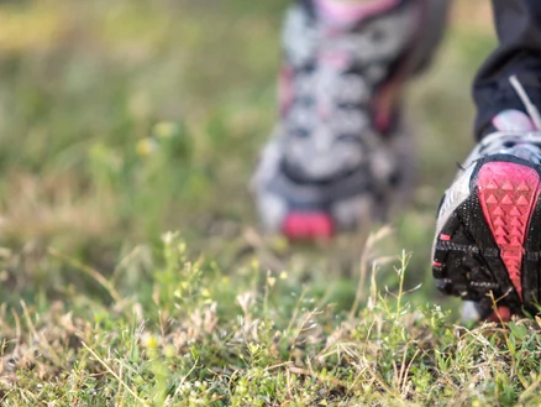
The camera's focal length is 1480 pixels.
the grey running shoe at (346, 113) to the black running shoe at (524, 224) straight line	14.0 inches.
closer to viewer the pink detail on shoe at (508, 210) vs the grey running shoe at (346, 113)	The pink detail on shoe.
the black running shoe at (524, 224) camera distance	28.4 inches.
